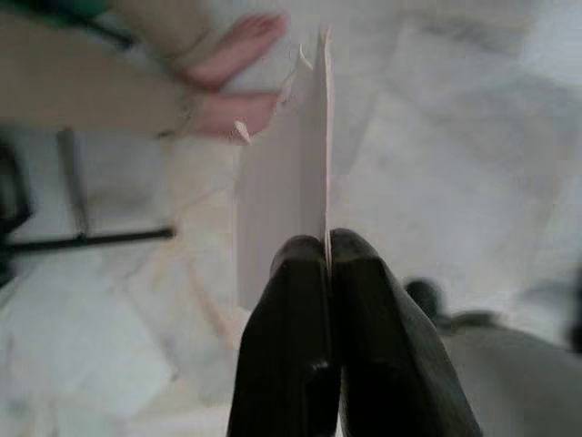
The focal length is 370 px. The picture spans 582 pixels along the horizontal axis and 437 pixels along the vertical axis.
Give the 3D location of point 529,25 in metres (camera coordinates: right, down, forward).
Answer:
(0.400, -0.327, 0.618)

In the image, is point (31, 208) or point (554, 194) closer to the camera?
point (554, 194)

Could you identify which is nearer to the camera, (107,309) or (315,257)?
(315,257)

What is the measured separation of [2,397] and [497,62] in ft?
4.20

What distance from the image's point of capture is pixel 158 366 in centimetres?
78.2

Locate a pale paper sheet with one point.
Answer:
(282, 196)

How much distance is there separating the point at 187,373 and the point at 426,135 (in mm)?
662

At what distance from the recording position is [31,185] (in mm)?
852

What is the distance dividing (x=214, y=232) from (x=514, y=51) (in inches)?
25.10

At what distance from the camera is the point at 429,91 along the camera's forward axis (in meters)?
0.65

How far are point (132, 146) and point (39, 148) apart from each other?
228 millimetres

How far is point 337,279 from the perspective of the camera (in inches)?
2.85

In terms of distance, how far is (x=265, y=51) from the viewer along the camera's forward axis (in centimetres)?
71.1

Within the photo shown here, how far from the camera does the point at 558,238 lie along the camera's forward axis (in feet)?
1.96

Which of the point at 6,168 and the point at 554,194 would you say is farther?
the point at 6,168

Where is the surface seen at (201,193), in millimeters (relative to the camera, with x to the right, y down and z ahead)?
(-195, -52, 776)

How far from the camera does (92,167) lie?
2.754ft

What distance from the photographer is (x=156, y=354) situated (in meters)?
0.78
